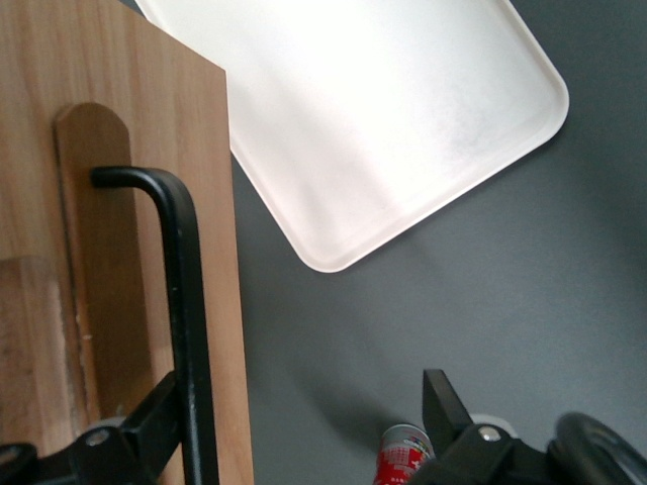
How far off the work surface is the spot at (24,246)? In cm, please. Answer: Its height is 27.8 cm.
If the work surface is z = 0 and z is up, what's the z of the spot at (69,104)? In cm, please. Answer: Its height is 25.5 cm.
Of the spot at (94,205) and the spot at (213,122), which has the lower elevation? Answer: The spot at (213,122) is lower.
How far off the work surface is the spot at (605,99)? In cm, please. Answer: It's 0.0 cm up.
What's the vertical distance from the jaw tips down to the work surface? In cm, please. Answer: The drop is 22.8 cm.
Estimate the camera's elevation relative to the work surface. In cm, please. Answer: It's 36.7 cm up.
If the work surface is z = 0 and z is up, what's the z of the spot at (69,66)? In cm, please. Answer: It's 25.2 cm up.
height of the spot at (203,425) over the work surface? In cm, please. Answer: Its height is 26.2 cm.
